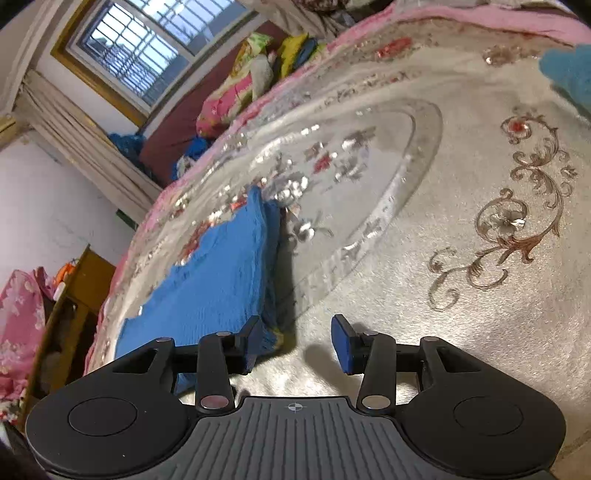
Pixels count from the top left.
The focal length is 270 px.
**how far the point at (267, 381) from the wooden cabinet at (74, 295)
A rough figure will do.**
1558mm

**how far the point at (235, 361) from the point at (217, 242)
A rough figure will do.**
310mm

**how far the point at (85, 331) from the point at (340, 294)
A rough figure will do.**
1562mm

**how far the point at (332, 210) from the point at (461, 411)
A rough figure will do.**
225mm

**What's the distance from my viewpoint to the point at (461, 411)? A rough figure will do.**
48mm

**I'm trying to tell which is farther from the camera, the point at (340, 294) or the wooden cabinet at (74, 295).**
the wooden cabinet at (74, 295)

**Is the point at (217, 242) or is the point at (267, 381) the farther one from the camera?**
the point at (217, 242)

